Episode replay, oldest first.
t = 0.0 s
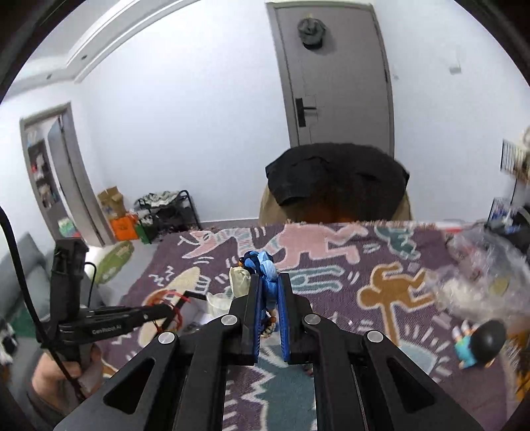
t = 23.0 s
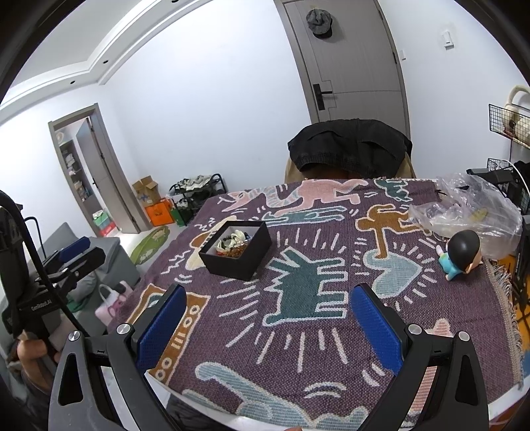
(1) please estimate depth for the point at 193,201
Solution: 2124 mm
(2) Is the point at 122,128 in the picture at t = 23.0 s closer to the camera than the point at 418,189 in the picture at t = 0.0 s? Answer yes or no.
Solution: No
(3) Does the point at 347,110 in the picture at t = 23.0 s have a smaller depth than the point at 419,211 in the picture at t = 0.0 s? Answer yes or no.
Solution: No
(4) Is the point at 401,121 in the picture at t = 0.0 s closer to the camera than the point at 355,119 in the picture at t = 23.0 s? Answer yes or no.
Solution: No
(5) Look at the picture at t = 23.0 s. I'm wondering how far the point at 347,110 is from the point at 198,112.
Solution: 1398 mm
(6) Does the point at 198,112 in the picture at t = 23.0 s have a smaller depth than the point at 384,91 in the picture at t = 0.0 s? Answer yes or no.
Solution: No
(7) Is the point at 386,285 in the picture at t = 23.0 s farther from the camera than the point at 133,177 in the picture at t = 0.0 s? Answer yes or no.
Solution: No
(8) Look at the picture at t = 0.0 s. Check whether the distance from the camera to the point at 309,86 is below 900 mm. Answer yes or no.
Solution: No
